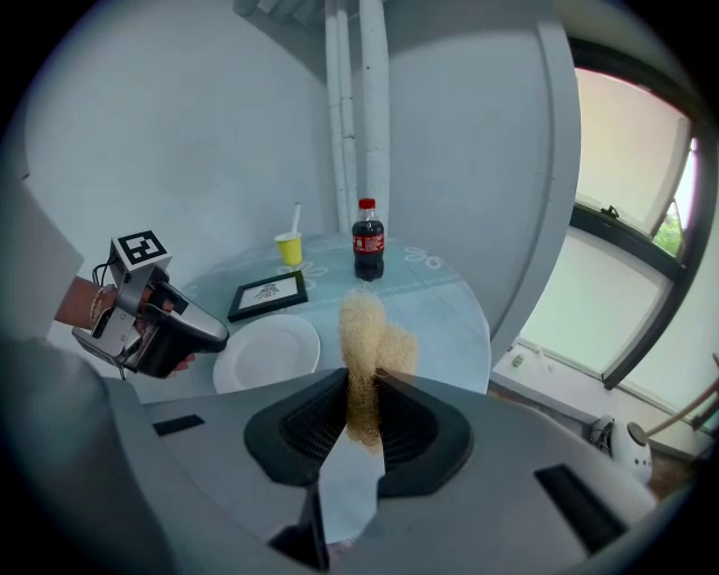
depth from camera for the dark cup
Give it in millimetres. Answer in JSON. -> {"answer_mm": null}
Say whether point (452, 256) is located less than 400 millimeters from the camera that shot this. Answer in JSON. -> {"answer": false}
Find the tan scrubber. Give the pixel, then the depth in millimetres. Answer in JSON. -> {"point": [360, 330], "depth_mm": 111}
